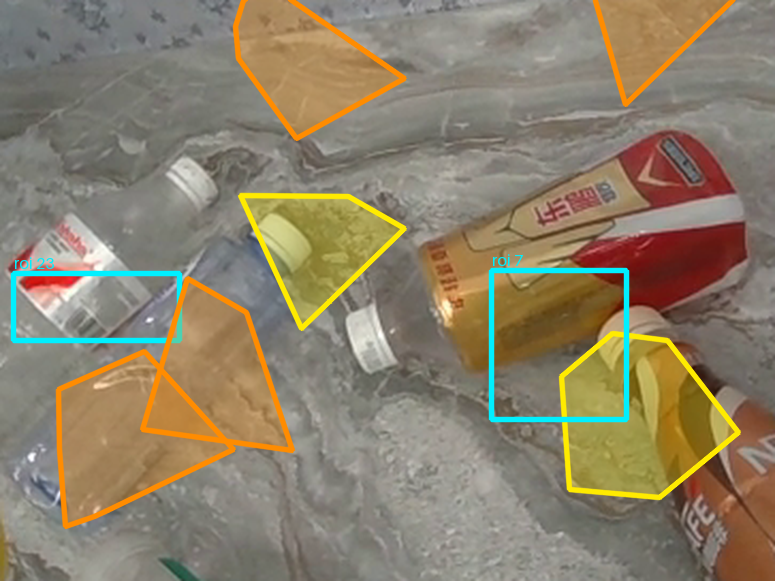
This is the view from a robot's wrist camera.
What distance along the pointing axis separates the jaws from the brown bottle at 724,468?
15.2 cm

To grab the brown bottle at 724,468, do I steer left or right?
right

